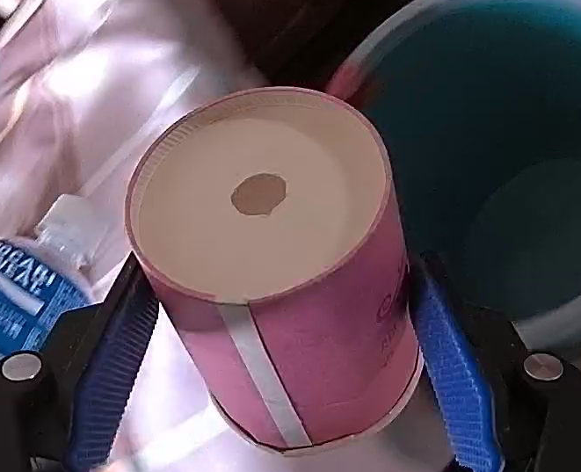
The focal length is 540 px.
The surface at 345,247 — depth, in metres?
Roughly 0.093 metres.
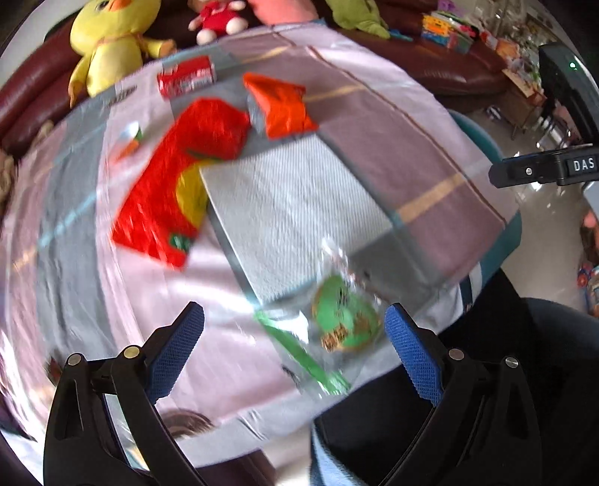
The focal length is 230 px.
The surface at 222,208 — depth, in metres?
Roughly 0.198 metres.
